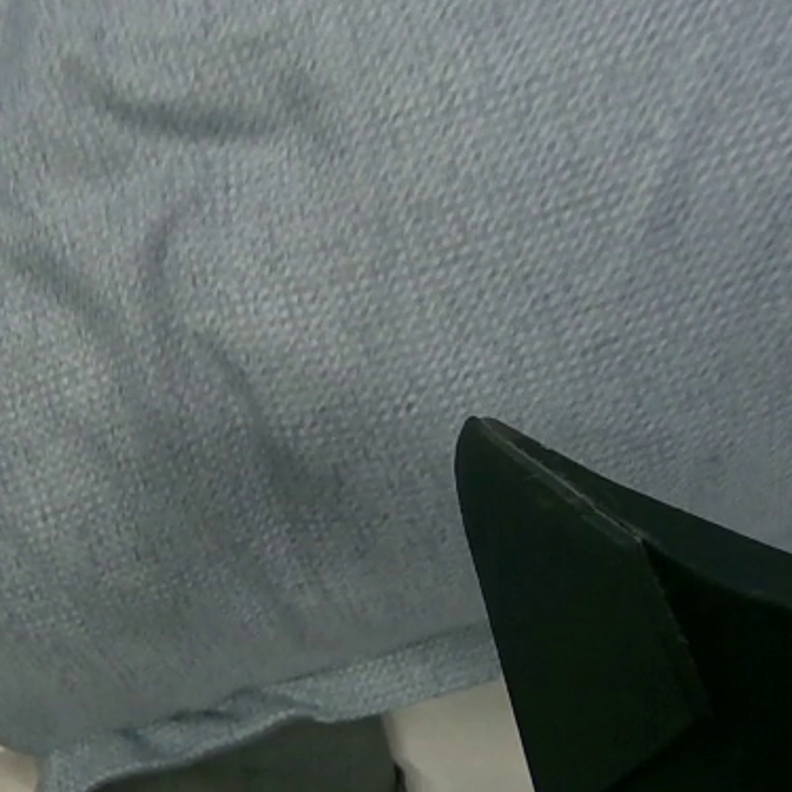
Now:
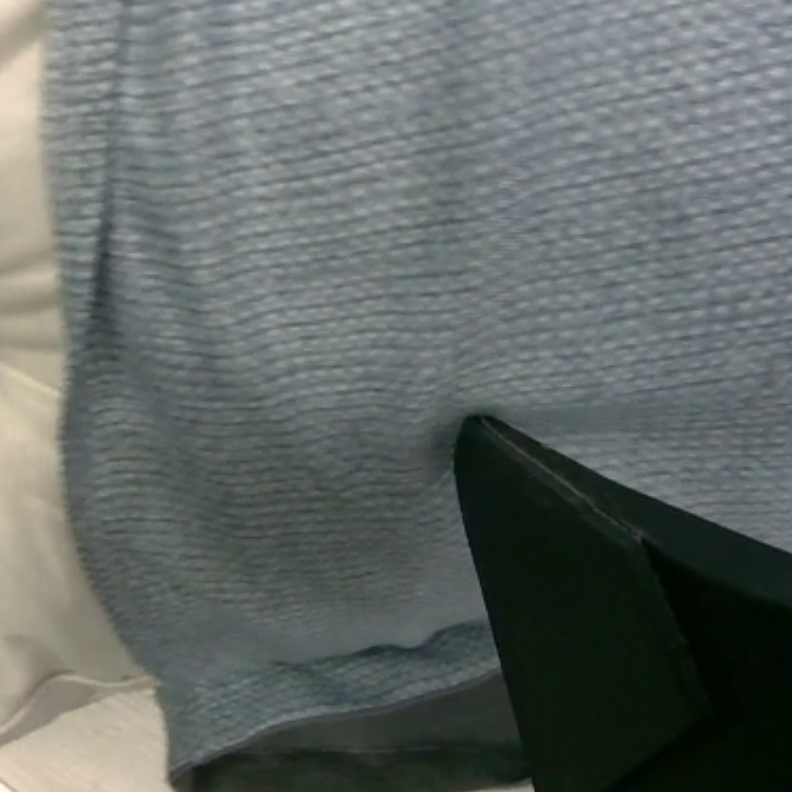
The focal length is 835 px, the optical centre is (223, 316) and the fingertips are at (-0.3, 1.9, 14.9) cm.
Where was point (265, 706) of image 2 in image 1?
[96, 766]
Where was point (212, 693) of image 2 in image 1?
[61, 760]
